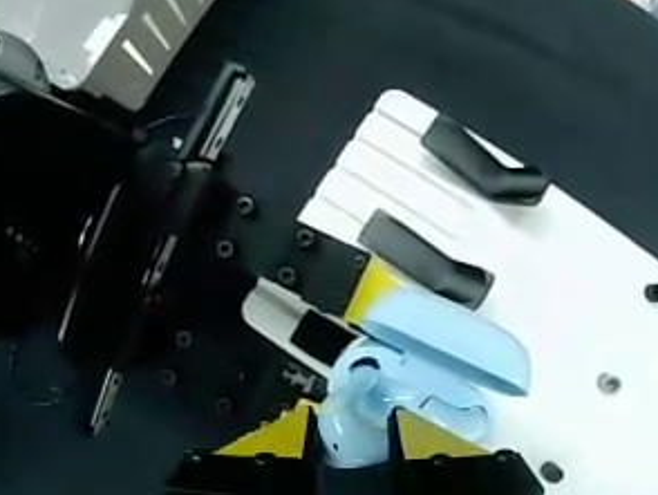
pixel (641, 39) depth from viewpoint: 10 in
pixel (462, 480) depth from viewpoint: 3 in
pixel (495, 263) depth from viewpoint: 10 in
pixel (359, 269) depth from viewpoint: 5 in
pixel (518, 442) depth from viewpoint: 9 in
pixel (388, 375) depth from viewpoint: 5 in
